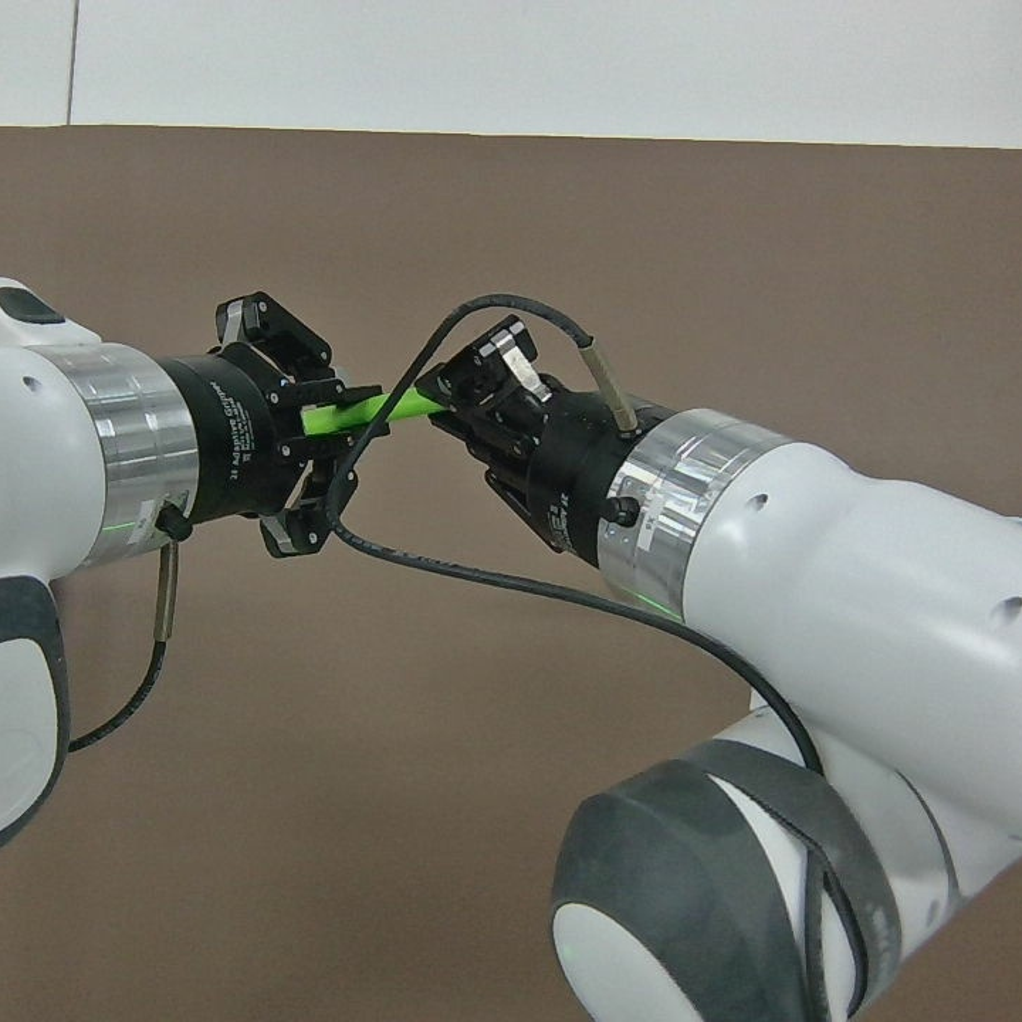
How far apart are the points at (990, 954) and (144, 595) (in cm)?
79.3
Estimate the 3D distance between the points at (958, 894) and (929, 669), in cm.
10.8
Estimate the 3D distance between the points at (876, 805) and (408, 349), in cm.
66.0
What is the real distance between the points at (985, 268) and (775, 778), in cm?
78.8
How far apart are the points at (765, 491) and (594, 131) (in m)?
0.700
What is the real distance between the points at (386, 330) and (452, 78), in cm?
25.8
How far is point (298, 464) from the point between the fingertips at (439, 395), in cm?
9.6
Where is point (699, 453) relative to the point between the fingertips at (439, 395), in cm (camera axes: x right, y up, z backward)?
10.2, -4.3, 18.2
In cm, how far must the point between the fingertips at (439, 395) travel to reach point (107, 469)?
22.6
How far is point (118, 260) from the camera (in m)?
0.913
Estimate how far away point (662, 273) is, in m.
0.925
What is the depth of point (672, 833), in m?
0.298
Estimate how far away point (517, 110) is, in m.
0.938
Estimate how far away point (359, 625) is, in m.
0.862
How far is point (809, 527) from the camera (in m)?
0.315
